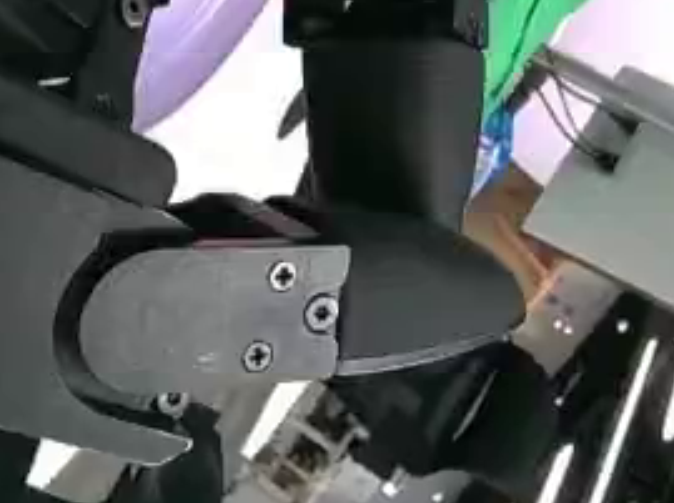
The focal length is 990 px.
I'm trying to figure out if pixel (459, 389) or pixel (254, 156) is closer to the camera. Which?
Answer:
Of the two, pixel (459, 389) and pixel (254, 156), the one nearest the camera is pixel (254, 156).
Range to pixel (502, 113)?
Answer:
Relative to the camera, pixel (502, 113) sits at a depth of 1.49 m.
Between pixel (559, 233) and pixel (447, 489), which is nearer the lens?
Answer:
Looking at pixel (447, 489) and pixel (559, 233), what sits nearer the lens is pixel (559, 233).
Tell me how far into the scene pixel (617, 56) sits, measured from the camera.
Answer:
Measured from the camera, pixel (617, 56) is 2.21 m away.
Now find how far pixel (447, 489) is from pixel (254, 156).
Answer:
Pixel (254, 156) and pixel (447, 489) are 5.42 m apart.
Please determine how far apart pixel (459, 389) and pixel (617, 56) are.
Answer:
The distance separating pixel (459, 389) and pixel (617, 56) is roughly 0.91 m.
